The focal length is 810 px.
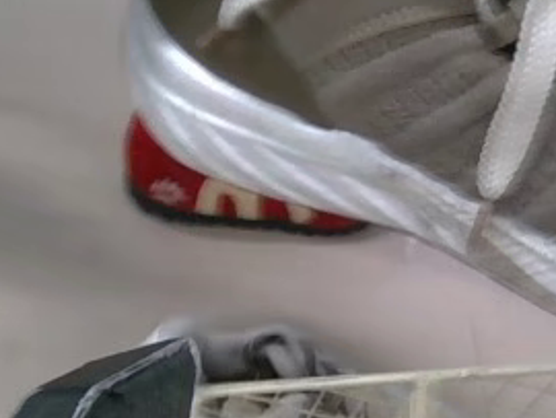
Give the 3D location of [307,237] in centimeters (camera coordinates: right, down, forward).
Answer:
(1.7, 1.7, 46.4)

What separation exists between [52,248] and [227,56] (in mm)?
213

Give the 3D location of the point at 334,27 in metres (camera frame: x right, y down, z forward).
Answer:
(0.015, -0.047, 0.216)

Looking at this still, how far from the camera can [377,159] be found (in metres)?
0.219

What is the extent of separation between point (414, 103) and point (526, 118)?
0.098 ft

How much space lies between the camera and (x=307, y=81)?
224mm

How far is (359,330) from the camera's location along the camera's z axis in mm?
424

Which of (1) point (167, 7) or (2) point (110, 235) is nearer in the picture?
(1) point (167, 7)

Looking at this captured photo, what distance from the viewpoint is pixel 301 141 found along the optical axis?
0.761 feet

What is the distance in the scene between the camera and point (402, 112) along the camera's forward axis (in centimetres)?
21.1

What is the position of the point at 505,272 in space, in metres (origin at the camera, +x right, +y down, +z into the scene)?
(0.060, 0.017, 0.209)

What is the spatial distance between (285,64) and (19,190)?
9.93 inches

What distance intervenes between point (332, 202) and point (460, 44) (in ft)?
0.200

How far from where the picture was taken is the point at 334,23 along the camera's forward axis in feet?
0.707

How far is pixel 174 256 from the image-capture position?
43.5 centimetres

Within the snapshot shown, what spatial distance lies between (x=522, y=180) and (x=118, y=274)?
0.857 ft

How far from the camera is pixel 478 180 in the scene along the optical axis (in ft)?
0.670

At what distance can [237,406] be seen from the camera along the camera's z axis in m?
0.305

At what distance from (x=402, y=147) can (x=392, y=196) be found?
0.017 meters

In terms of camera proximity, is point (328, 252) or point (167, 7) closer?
point (167, 7)
